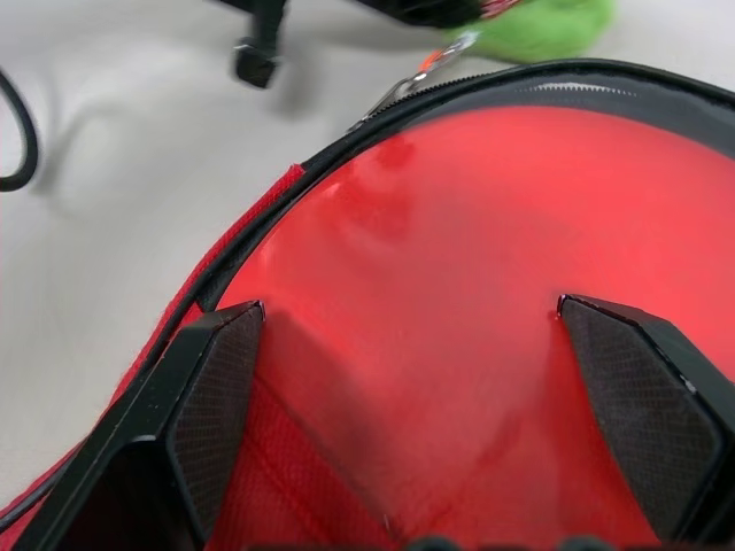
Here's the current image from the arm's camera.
Say whether the spot at (x=609, y=325) sits closer to the lens than the spot at (x=534, y=72) does.
=> yep
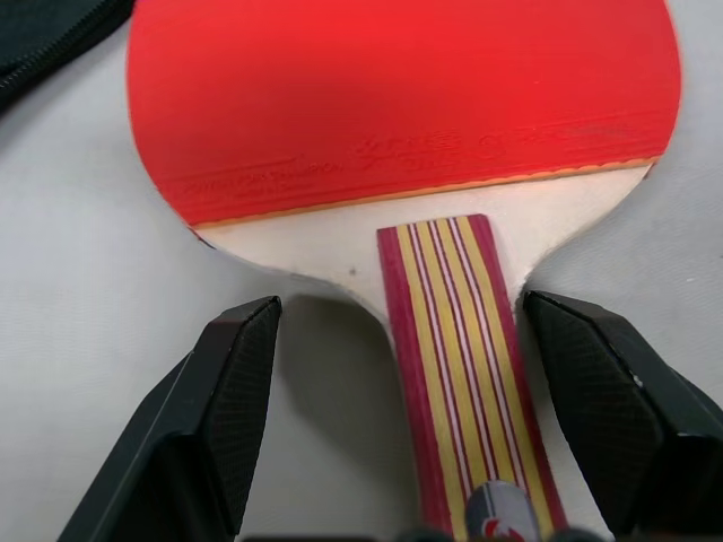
Say whether the spot at (x=663, y=404) sits closer to the lens than the spot at (x=559, y=333) does.
=> yep
